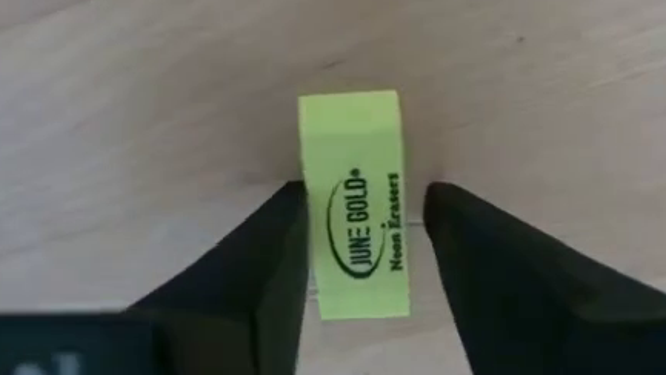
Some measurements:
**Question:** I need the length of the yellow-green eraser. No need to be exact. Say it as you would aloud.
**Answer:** forty-four millimetres

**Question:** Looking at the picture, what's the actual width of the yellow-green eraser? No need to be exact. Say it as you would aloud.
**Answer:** eighteen millimetres

